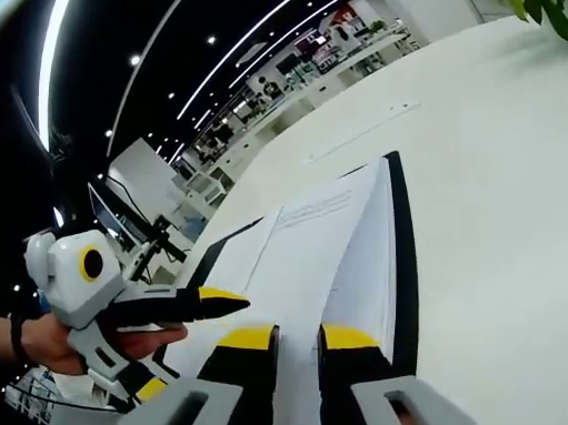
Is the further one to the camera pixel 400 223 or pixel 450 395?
pixel 400 223

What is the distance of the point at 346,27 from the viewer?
3153mm

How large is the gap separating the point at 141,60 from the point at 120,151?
2.691 m

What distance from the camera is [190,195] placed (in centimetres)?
344.4

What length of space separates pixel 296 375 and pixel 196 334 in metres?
0.220

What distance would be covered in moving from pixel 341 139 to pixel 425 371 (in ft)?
1.460

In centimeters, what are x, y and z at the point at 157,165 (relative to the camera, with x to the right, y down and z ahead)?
(-262.5, -99.2, 431.6)

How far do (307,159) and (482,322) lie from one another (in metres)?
0.475

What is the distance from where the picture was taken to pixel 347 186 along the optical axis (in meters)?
0.293

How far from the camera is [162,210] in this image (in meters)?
4.004

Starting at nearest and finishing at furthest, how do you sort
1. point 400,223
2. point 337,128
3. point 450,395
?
point 450,395
point 400,223
point 337,128

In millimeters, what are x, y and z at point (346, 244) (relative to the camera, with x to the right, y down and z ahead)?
(59, 30, 216)

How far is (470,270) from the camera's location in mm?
116

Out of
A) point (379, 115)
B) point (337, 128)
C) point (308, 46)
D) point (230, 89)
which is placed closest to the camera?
point (379, 115)

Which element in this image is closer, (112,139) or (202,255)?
(202,255)

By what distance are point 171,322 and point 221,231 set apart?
1.372 ft

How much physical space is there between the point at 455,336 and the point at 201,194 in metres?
3.579

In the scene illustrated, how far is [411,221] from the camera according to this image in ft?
0.610

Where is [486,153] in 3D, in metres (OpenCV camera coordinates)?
(0.197, -0.062, 0.162)

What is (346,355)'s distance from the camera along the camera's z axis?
0.244 ft

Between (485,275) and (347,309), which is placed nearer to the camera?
(485,275)

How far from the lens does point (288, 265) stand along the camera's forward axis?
258mm

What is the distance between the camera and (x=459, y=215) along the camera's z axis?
0.494ft
